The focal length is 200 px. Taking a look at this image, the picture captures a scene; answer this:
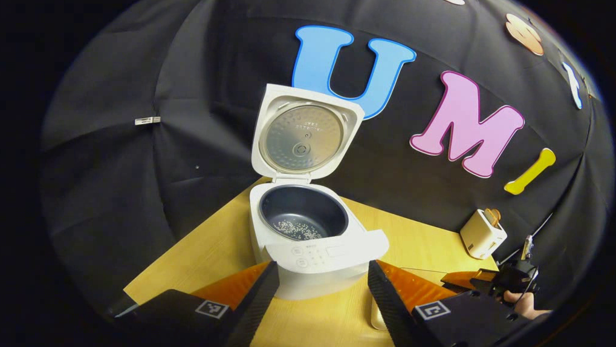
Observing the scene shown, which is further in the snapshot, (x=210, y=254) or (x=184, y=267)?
(x=210, y=254)

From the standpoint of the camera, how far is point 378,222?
2.232ft

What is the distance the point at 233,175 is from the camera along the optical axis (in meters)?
0.830

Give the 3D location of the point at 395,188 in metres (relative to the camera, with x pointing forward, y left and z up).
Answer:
(0.648, -0.316, -0.059)

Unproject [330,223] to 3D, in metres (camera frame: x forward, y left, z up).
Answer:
(0.487, -0.057, -0.147)

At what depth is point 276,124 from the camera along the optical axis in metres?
0.403

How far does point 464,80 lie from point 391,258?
648mm

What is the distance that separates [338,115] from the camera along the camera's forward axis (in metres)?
0.423

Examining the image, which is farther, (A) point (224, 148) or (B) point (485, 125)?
(A) point (224, 148)

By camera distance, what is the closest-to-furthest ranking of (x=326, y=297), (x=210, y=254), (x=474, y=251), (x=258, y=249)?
(x=258, y=249) < (x=326, y=297) < (x=210, y=254) < (x=474, y=251)

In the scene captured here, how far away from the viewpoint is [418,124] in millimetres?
485

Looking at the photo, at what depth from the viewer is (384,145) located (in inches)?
22.19

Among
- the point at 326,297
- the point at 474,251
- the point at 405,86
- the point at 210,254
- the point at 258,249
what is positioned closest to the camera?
the point at 258,249

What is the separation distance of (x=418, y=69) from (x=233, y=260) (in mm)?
729

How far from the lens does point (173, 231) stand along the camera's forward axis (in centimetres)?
70.4

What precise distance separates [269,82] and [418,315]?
0.664m

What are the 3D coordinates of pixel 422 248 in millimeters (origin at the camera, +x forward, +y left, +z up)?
(568, -411, -311)

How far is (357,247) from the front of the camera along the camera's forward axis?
0.954 feet

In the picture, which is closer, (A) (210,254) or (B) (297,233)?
(A) (210,254)

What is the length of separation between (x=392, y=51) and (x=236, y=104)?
1.784 ft

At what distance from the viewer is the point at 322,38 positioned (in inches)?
16.63

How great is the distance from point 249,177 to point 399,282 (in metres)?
0.842

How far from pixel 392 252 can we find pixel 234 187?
73.1 centimetres
